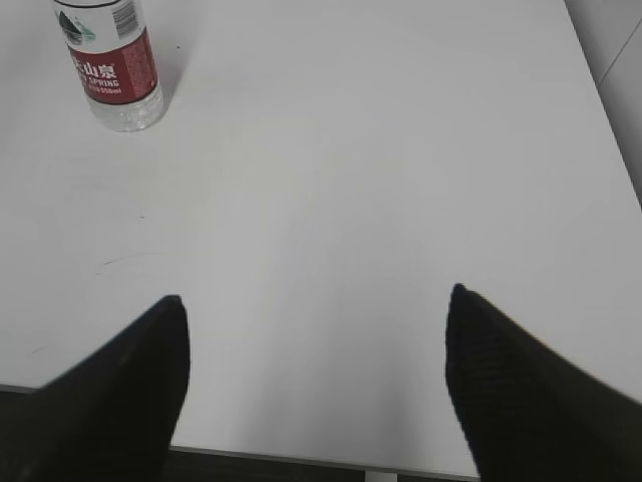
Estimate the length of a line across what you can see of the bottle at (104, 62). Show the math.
Actual size ≈ 6.2 cm
Edges: (77, 72), (150, 47)
Size in pixels = √((150 − 77)² + (72 − 47)²) = 77 px
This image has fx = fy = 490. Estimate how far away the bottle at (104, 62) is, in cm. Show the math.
Depth = focal length × actual size / size in pixels = 490 × 6.2 / 77 = 39.5 cm
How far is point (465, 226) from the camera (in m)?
0.414
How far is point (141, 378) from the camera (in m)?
0.091
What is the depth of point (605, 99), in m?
0.544
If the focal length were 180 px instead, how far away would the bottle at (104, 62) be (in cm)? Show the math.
Depth = focal length × actual size / size in pixels = 180 × 6.2 / 77 = 14.5 cm
